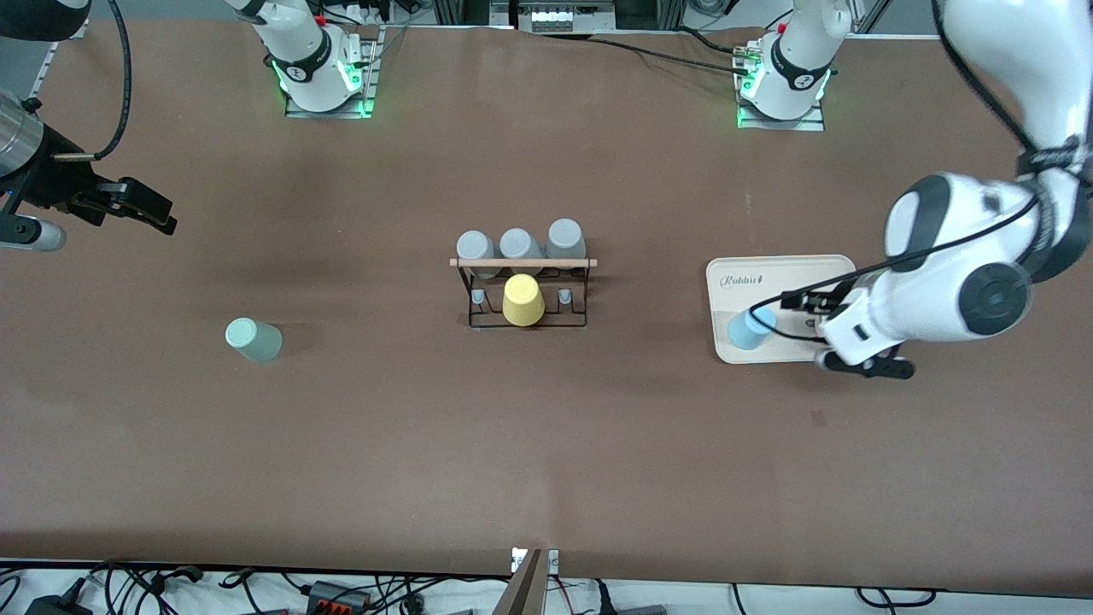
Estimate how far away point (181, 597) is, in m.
0.959
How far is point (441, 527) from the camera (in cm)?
98.6
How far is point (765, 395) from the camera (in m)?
1.061
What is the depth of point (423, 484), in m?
1.011
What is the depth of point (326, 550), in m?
0.973
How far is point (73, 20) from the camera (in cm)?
46.2
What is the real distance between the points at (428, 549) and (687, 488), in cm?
47.3
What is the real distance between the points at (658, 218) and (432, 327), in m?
0.526
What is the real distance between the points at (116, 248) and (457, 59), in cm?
84.3
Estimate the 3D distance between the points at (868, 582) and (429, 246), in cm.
102.1
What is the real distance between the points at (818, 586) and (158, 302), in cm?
135.2
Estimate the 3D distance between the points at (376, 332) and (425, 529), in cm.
38.2
